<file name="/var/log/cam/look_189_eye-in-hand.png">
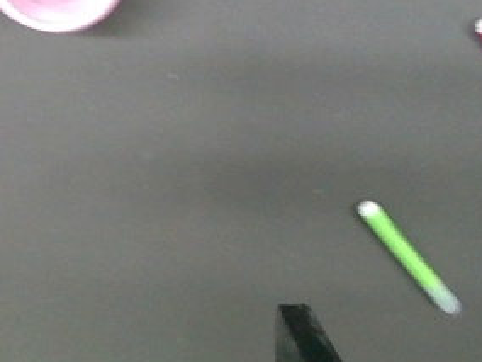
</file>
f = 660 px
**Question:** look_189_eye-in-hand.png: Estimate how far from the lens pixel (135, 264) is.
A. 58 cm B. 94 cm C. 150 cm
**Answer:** A

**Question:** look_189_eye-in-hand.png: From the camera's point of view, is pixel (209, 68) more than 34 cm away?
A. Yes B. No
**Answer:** A

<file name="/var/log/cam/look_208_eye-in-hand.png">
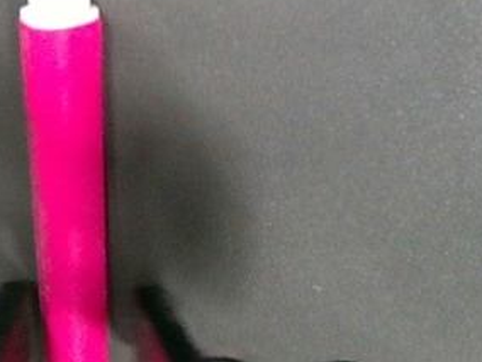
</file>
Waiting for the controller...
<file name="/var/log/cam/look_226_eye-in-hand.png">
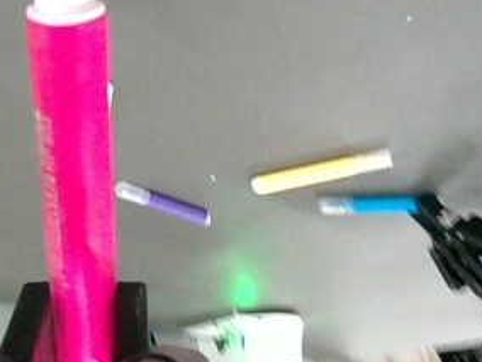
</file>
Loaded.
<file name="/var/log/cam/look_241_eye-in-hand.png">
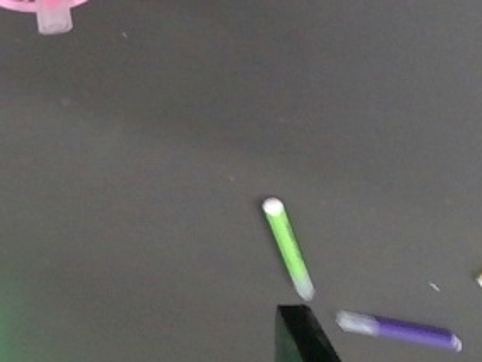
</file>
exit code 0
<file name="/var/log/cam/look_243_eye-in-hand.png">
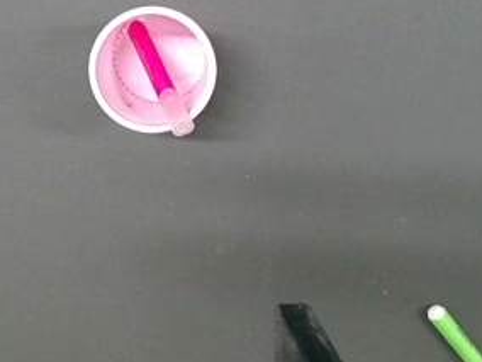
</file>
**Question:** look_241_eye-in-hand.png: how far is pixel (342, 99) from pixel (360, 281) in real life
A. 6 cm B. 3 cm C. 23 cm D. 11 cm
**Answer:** C

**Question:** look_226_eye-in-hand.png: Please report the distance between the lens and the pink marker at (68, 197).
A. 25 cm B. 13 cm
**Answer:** B

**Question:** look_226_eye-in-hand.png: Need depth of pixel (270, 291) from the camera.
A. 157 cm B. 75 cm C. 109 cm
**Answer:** C

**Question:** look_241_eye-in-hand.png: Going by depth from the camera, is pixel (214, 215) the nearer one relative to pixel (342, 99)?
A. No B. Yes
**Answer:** A

